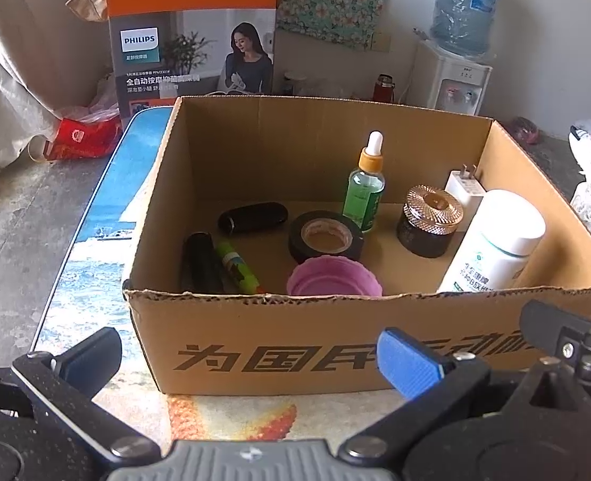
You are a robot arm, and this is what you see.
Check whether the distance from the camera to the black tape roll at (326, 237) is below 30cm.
no
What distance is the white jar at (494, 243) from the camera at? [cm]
24.9cm
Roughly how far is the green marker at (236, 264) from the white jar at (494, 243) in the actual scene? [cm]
19.9cm
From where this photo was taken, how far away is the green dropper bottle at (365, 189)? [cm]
35.2cm
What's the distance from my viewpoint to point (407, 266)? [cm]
35.9cm
